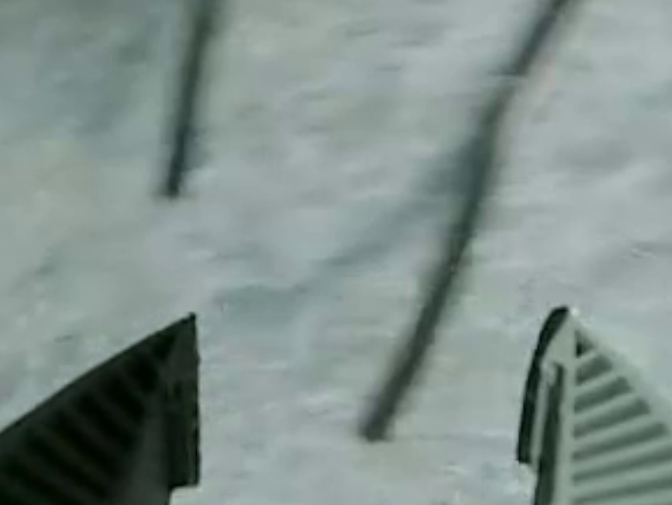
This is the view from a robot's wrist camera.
Operator: Check which of point (338, 191) and point (638, 478) is farther from the camera.
Robot: Point (338, 191), by depth.
Operator: Quick one: depth of point (622, 261) (centimeters)? Roughly is fine.
Robot: That's 20 cm.
Operator: Please report the distance between the lens and point (49, 94). In centimeters, please. Roughly is fine.
Robot: 18 cm, roughly.
Operator: What's the spatial distance between point (622, 261) and point (49, 94) (centimeters)? Roughly is fine.
Robot: 11 cm
